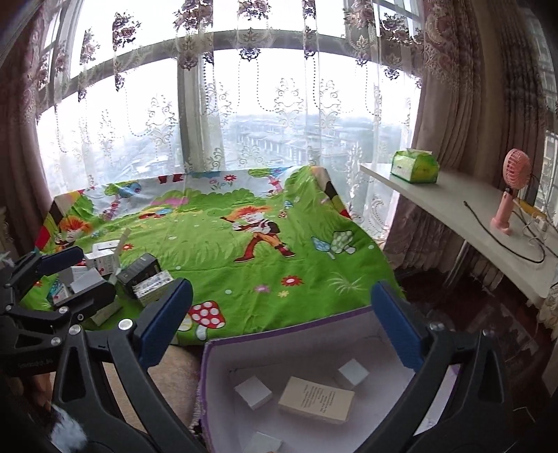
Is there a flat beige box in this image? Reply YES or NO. YES
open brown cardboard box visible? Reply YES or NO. NO
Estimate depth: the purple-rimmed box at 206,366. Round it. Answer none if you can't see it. approximately 20 centimetres
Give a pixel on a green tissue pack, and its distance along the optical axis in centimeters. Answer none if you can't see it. 413,167, 50 centimetres
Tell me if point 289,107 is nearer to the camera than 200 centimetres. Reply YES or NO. YES
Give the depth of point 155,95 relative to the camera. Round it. approximately 58 centimetres
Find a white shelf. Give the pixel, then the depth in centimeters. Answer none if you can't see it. 463,212, 37 centimetres
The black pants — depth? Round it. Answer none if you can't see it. none
